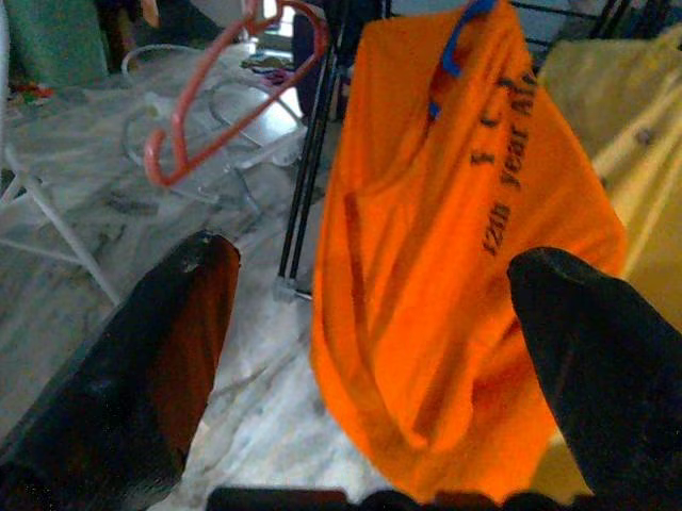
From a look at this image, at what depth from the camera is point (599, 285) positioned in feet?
0.252

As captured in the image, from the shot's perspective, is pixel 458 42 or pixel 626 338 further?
pixel 458 42

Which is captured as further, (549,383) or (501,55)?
(501,55)

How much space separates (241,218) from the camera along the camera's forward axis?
1292 millimetres

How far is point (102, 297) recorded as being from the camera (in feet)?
3.340

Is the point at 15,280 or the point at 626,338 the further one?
the point at 15,280

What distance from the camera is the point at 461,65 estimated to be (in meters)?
0.347

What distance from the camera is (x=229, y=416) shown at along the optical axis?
834 mm

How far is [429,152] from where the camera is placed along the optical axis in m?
0.366

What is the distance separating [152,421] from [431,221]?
32.0cm

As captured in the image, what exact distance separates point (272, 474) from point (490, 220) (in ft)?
2.096

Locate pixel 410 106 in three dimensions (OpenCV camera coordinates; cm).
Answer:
(6.4, -13.8, 40.7)

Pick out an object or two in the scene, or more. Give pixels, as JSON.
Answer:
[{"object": "pink hanger", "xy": [214, 105]}]

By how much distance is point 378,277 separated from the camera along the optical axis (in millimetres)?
416

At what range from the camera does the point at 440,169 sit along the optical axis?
13.88 inches

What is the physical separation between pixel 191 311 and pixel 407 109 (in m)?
0.379

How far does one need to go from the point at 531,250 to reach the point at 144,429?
0.280 ft

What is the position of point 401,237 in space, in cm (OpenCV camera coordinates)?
(5.4, -1.4, 39.7)
